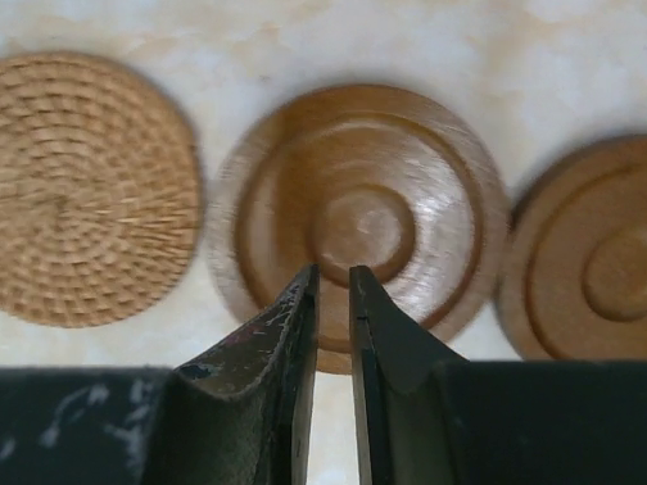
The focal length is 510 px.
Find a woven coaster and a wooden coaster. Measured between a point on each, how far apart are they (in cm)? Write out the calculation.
Woven coaster: pixel (68, 180), depth ≈ 17.4 cm
Wooden coaster: pixel (362, 173), depth ≈ 17.8 cm
Difference in the image plane ≈ 10.2 cm
Depth difference = 17.8 − 17.4 = 0.4 cm
Total distance = √(difference in the image plane² + depth difference²) = √(10.2² + 0.4²) = 10.2 cm
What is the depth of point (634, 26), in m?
0.18
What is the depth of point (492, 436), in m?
0.03
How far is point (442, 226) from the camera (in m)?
0.18
